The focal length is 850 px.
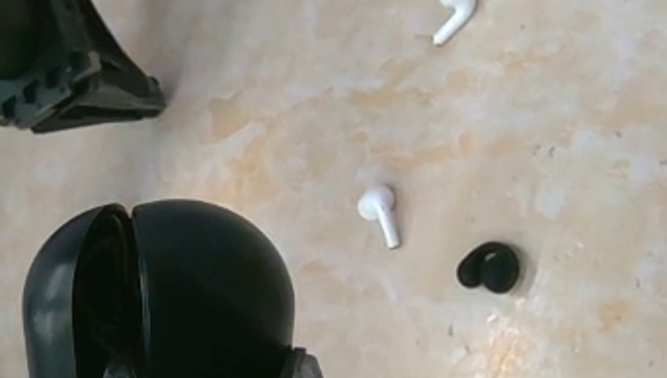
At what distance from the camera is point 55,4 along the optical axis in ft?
1.49

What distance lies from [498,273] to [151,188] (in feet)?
0.87

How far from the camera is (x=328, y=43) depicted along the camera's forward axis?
18.43 inches

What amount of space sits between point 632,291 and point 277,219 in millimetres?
197

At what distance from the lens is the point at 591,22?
0.37 meters

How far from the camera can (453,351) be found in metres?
0.38

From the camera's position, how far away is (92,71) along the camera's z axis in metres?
0.46

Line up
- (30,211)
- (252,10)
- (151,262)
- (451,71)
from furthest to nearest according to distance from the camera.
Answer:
1. (30,211)
2. (252,10)
3. (451,71)
4. (151,262)

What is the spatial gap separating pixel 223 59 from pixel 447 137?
0.18 meters

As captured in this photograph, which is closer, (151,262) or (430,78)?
(151,262)

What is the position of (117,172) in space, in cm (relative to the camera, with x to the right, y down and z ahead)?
(-15.0, -1.1, 57.5)

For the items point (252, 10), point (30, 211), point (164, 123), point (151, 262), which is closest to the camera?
point (151, 262)

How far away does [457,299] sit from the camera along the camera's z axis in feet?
1.25

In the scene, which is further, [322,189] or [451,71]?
[322,189]

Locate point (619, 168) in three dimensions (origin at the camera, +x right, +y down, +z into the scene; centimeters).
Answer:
(11.2, -0.7, 34.9)

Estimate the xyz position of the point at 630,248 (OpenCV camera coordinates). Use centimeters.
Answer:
(11.4, 2.4, 33.9)

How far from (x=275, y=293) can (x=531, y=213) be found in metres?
0.25

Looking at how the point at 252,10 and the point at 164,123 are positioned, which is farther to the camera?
the point at 164,123

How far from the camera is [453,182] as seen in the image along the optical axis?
0.40m

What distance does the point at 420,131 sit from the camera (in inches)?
16.39

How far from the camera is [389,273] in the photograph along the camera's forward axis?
409mm

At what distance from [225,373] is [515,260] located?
0.25 meters

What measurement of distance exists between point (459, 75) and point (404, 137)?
0.129ft
